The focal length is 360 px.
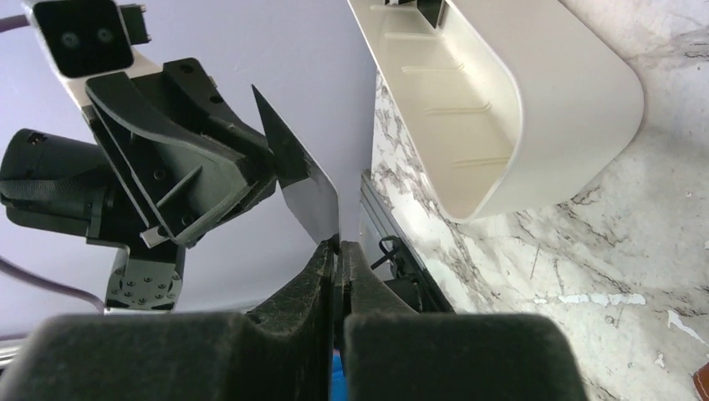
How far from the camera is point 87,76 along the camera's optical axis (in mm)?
217

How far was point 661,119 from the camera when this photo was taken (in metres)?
0.176

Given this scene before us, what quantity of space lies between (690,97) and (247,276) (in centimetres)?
73.9

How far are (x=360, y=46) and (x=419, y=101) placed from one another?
321mm

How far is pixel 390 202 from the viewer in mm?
582

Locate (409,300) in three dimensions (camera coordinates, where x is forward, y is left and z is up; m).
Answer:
(0.464, -0.066, -0.125)

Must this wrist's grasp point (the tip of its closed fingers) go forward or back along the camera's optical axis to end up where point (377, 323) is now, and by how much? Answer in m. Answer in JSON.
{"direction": "back", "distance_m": 0.116}

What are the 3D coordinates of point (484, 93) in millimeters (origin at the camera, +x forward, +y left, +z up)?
(305, -107, 92)

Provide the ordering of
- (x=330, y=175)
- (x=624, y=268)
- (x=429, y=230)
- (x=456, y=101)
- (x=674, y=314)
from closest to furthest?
(x=674, y=314), (x=624, y=268), (x=456, y=101), (x=429, y=230), (x=330, y=175)

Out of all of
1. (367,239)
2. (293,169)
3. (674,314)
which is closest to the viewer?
(293,169)

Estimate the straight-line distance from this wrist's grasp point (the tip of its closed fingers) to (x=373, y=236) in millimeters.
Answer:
548

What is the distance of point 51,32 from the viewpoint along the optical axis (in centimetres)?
19.5

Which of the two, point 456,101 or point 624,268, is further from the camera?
point 456,101

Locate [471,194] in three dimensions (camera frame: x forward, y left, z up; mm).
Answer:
(244, -77, 6)

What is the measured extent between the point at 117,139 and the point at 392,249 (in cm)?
40.3

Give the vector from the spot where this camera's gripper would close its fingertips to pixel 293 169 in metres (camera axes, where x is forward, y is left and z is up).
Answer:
(0.008, 0.021, 0.033)

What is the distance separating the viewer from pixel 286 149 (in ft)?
0.513

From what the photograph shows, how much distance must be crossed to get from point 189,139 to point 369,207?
1.754 feet

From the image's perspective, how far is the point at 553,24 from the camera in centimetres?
19.6

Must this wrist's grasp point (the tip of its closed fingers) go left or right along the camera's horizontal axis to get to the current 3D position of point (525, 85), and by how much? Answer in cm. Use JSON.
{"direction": "right", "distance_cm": 8.1}

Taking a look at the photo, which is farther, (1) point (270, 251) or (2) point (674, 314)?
(1) point (270, 251)

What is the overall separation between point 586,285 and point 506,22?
0.554ft

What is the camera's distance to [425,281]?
474 millimetres

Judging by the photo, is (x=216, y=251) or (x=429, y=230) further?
(x=216, y=251)

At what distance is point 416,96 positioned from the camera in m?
0.302

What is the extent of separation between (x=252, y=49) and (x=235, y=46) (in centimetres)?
2.4

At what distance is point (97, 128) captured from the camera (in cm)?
20.3
